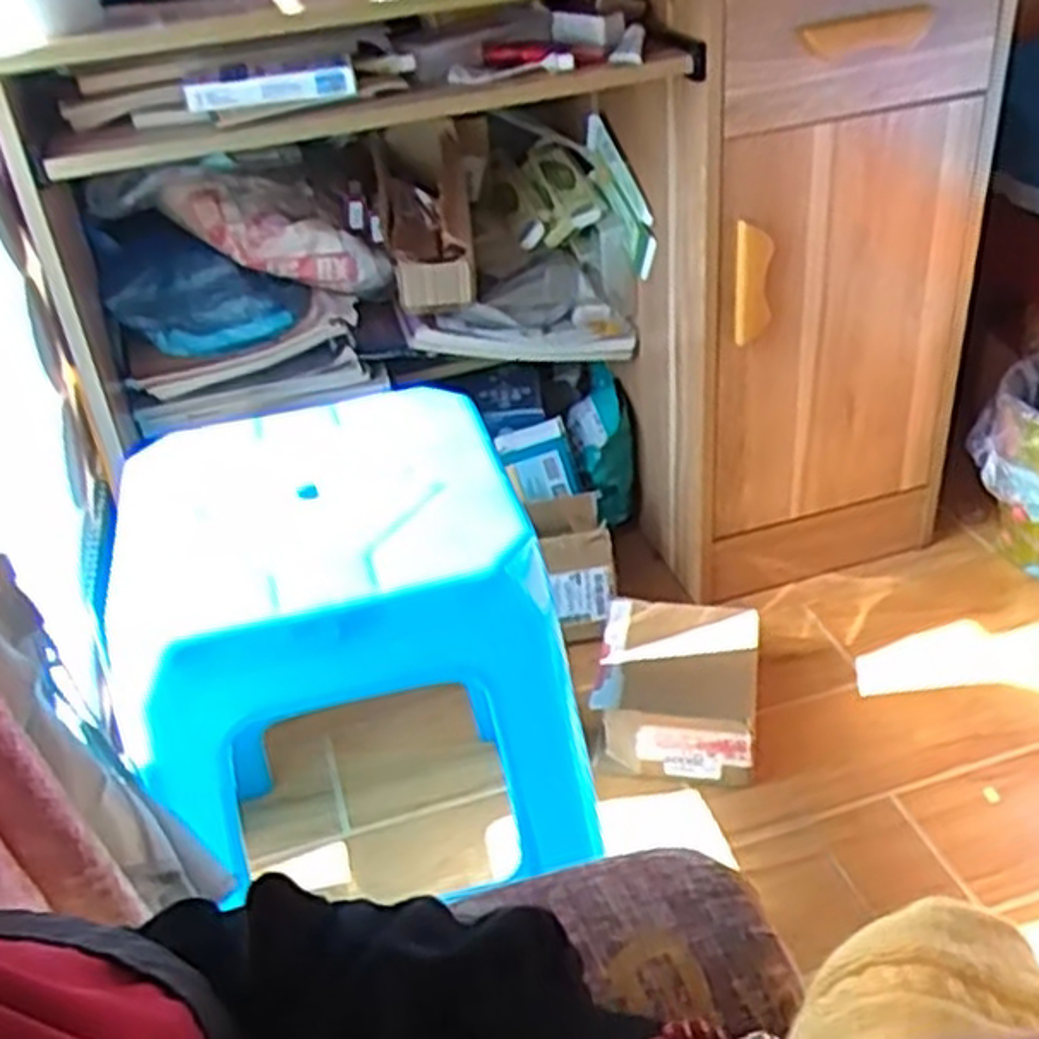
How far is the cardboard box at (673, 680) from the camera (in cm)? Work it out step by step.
Endpoints: (676, 602), (677, 780)
True size ≈ 19.5 cm
Size in pixels = √((677 - 676)² + (780 - 602)²) = 178 px
Focal length ≈ 1080 px
Depth = focal length · true size / size in pixels = 1080 · 19.5 / 178 = 118.3 cm
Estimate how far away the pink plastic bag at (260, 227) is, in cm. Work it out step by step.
Endpoints: (157, 196), (390, 263)
True size ≈ 25.9 cm
Size in pixels = √((390 - 157)² + (263 - 196)²) = 242 px
Depth = focal length · true size / size in pixels = 1080 · 25.9 / 242 = 115.6 cm
